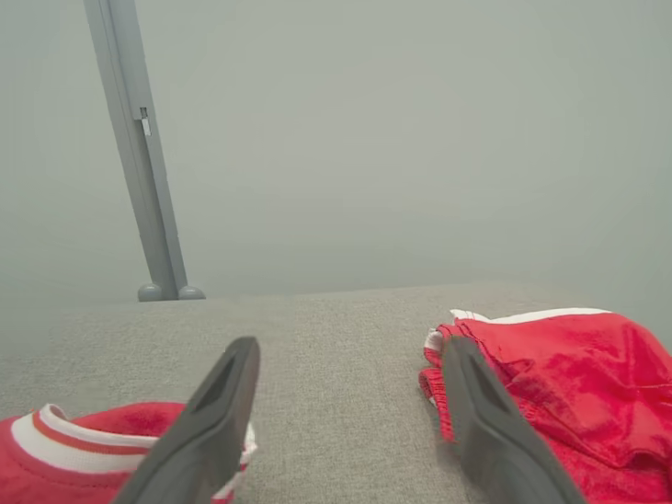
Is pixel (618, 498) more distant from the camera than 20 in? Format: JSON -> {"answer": false}
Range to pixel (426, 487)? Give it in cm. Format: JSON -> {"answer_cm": 21.7}
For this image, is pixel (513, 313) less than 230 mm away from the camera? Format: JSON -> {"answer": false}
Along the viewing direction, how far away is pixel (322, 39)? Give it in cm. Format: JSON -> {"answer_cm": 60.6}
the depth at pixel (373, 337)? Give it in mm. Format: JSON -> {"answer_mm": 353}
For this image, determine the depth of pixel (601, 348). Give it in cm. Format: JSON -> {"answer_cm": 28.6}
